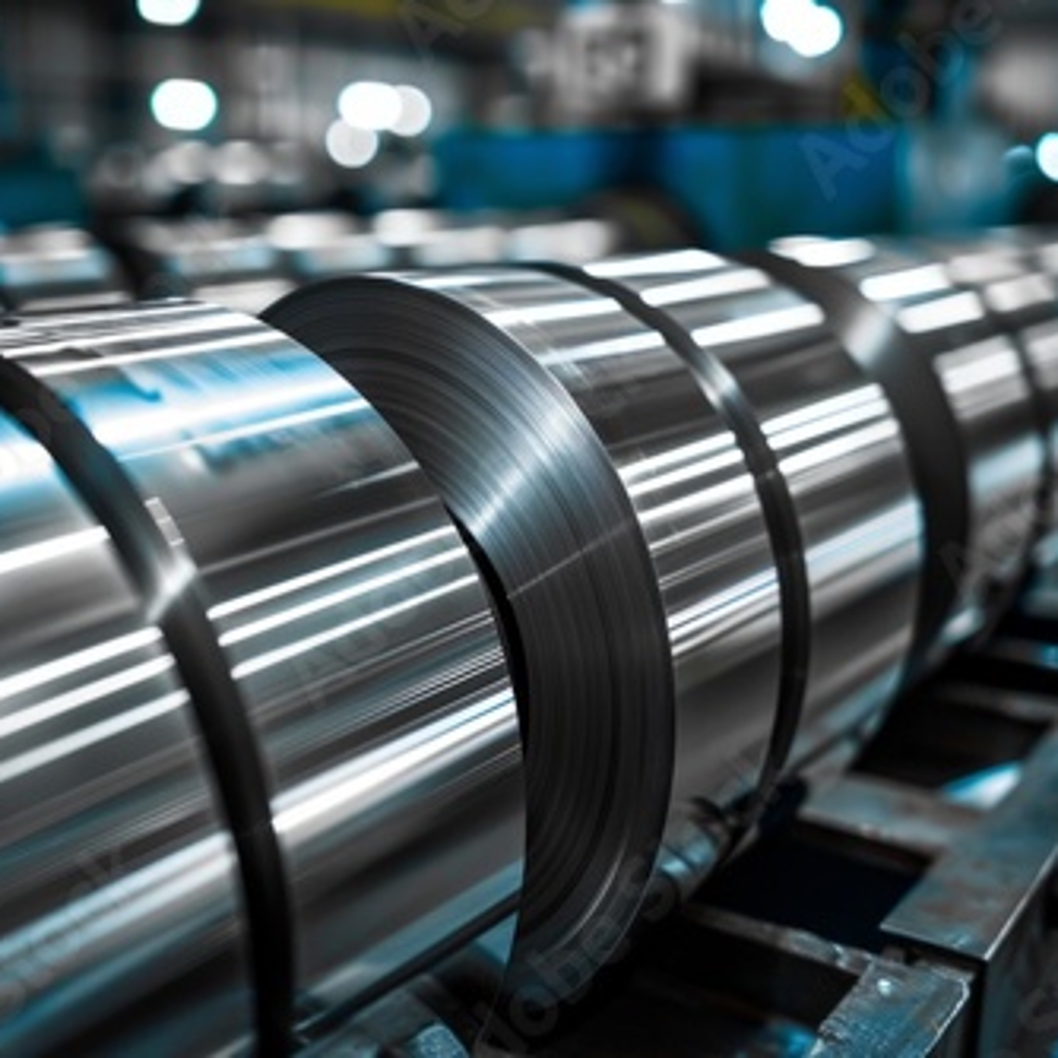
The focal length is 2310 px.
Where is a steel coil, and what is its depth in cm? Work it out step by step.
Location: (803, 486)
Edge pixels: (720, 258), (879, 714)
Size in the image = sqrt((879 - 720)^2 + (714 - 258)^2) = 483 px
Physical size ≈ 85.0 cm
Distance = focal length * physical size / size in the image = 2310 * 85.0 / 483 = 406.5 cm
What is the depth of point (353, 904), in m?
3.064
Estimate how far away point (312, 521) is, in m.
3.131
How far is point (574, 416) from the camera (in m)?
3.536
